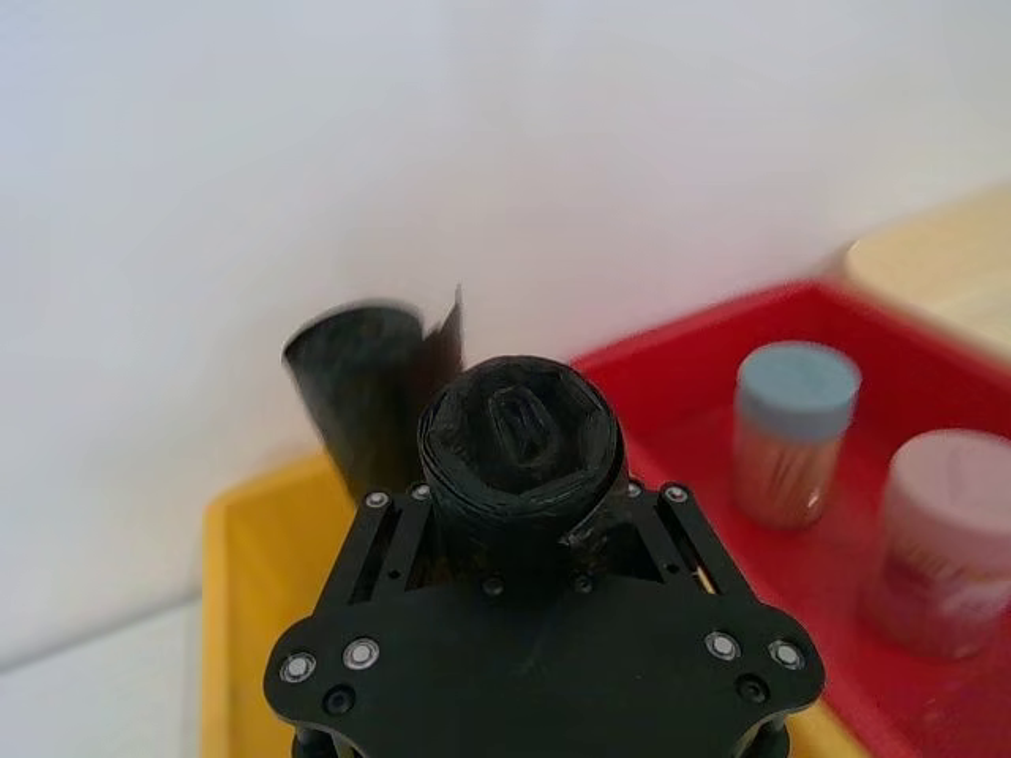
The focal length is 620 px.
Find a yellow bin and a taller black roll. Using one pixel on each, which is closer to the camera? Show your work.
Yellow bin: pixel (275, 529), depth ≈ 33.1 cm
Taller black roll: pixel (522, 449), depth ≈ 13.0 cm
Compare the depths: 13.0 < 33.1
Closer to the camera: taller black roll
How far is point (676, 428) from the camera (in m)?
0.45
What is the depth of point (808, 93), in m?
0.38
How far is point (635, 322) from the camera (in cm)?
42.5
